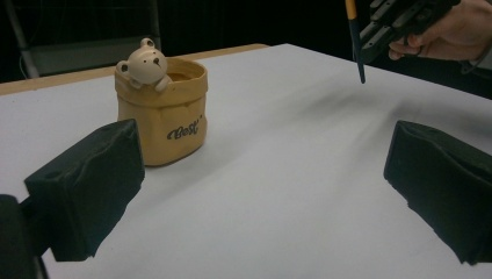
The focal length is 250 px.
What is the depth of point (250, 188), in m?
0.22
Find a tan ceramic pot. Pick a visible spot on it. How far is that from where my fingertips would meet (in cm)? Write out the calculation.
Where the fingertips would meet: pixel (268, 144), depth ≈ 11.2 cm
Tan ceramic pot: pixel (168, 112), depth ≈ 20.4 cm
Ahead = object depth − fingertip depth = 20.4 − 11.2 = 9.2 cm
Right of the fingertips ≈ -7.2 cm
Down from the fingertips ≈ -2.4 cm
Distance = √(ahead² + right² + down²) = √(9.2² + (-7.2)² + (-2.4)²) = 11.9 cm
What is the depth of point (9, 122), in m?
0.26
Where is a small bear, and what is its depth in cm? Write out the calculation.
Position in the image: (144, 68)
Edge pixels: (131, 85), (162, 55)
Apparent size = √((162 − 131)² + (85 − 55)²) = 43 px
Real size ≈ 3.1 cm
Distance = focal length × real size / apparent size = 250 × 3.1 / 43 = 18.0 cm
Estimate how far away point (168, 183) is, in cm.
21.2
